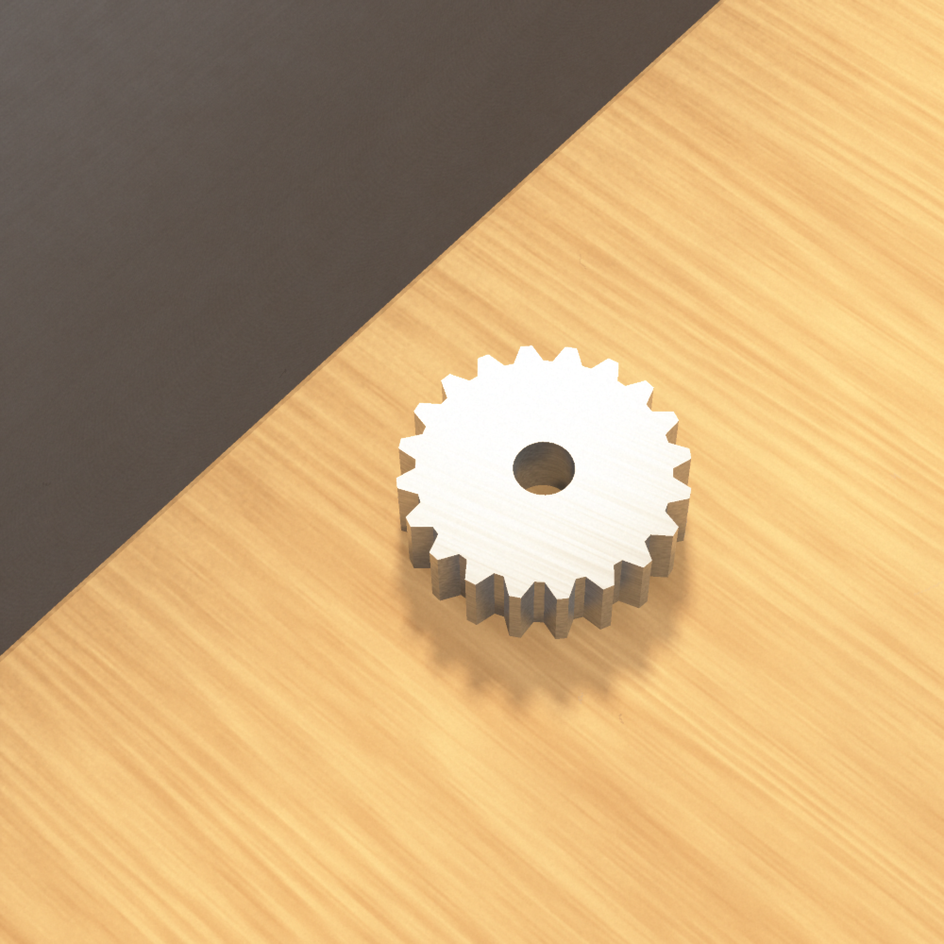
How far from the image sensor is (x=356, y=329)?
80.5 cm

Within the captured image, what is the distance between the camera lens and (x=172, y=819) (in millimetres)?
387

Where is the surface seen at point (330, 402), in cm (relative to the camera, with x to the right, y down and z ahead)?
(-2.8, -1.4, 43.2)

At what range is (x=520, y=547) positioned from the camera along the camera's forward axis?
39.6 cm

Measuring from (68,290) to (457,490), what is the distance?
27.2 cm

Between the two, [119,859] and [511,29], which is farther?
[511,29]

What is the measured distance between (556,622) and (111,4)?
26.0 centimetres

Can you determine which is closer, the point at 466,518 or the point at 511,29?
the point at 466,518

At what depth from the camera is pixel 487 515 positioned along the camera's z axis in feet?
1.312

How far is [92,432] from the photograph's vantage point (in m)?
0.701

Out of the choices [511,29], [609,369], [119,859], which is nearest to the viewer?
[119,859]

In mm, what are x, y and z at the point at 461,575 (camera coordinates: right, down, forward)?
(-2, 19, 403)

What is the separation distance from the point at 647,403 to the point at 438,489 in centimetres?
4.4

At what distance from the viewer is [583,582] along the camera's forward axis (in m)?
0.395

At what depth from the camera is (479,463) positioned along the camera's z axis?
406 millimetres

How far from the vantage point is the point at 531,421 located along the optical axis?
41.0 centimetres

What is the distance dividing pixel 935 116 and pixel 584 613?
143mm

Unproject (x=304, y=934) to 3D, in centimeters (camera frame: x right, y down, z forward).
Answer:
(-2.9, 8.0, 37.6)

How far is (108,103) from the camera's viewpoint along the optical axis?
603mm

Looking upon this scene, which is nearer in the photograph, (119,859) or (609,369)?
(119,859)

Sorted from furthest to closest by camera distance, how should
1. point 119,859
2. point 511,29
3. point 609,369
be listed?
point 511,29 → point 609,369 → point 119,859

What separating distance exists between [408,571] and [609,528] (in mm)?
41

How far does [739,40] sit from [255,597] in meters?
0.169
